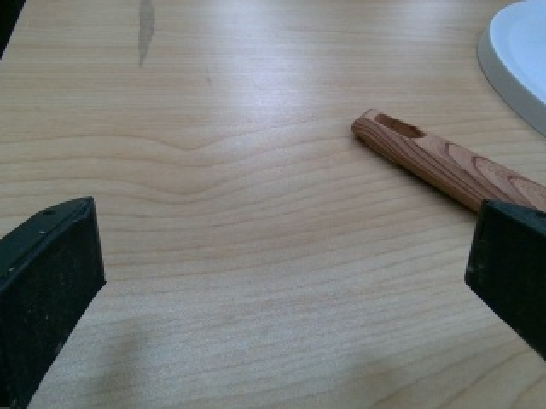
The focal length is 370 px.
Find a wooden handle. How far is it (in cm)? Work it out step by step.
Pixel: (463, 174)
Opposite edges: (467, 207), (489, 161)
Apparent span = √((489 - 467)² + (207 - 161)²) = 51 px
Physical span ≈ 1.9 cm
Depth = focal length × physical span / apparent span = 370 × 1.9 / 51 = 13.8 cm
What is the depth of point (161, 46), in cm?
20.7
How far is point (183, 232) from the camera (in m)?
0.131
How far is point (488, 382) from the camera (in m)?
0.107
